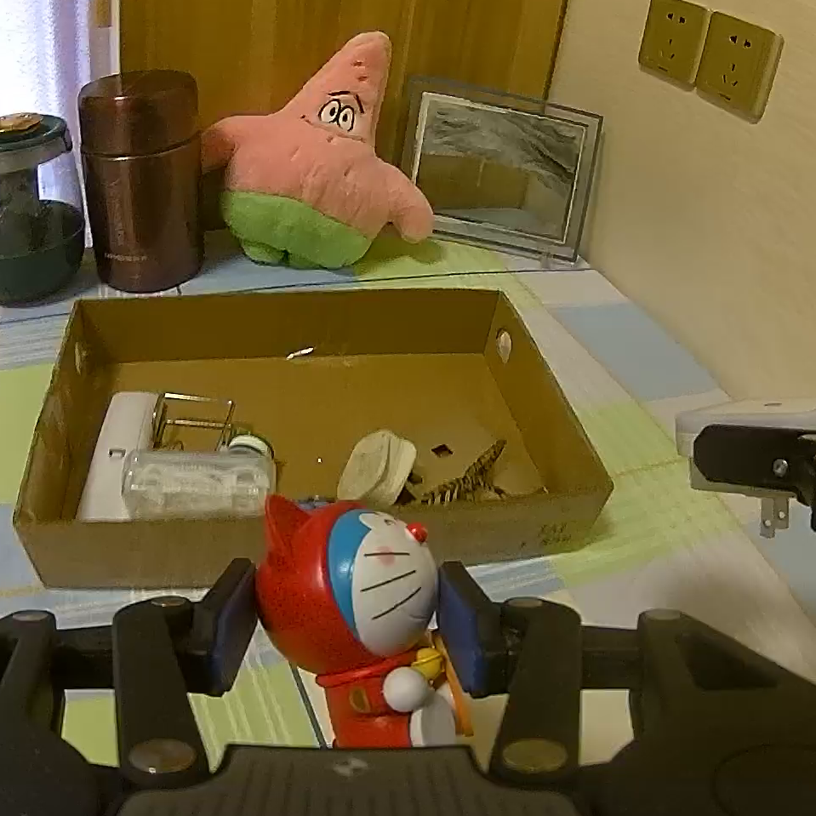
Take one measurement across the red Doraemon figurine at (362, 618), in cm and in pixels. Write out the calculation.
Actual size ≈ 3.7 cm
Edges: (267, 631), (433, 609)
Apparent size = sqrt((433 - 267)^2 + (631 - 609)^2) = 167 px
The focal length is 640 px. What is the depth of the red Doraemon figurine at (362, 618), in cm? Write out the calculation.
Distance from the camera = focal length * actual size / apparent size = 640 * 3.7 / 167 = 14.2 cm
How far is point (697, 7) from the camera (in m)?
0.444
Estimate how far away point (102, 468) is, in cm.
38.5
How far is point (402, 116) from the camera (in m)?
0.641
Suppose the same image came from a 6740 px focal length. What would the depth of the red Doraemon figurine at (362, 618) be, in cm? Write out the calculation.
Distance from the camera = focal length * actual size / apparent size = 6740 * 3.7 / 167 = 149.3 cm
